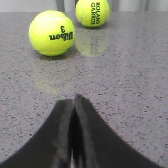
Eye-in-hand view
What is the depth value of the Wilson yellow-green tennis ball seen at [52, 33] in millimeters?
346 mm
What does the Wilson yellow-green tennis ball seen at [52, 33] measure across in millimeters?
67 mm
